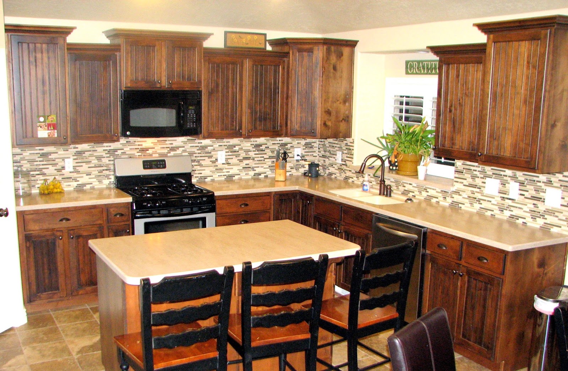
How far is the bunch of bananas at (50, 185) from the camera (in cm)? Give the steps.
Endpoints: (39, 191), (63, 189)
True size ≈ 21.9 cm
Apparent size = √((63 - 39)² + (191 - 189)²) = 24 px
Focal length ≈ 560 px
Depth = focal length × true size / apparent size = 560 × 21.9 / 24 = 511.0 cm
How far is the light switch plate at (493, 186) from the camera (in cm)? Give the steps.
Endpoints: (492, 178), (492, 195)
True size ≈ 12.8 cm
Apparent size = 195 - 178 = 17 px
Depth = focal length × true size / apparent size = 560 × 12.8 / 17 = 421.6 cm
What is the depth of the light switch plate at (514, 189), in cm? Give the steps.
Endpoints: (514, 181), (513, 199)
True size ≈ 12.9 cm
Apparent size = √((514 - 513)² + (199 - 181)²) = 18 px
Depth = focal length × true size / apparent size = 560 × 12.9 / 18 = 401.3 cm
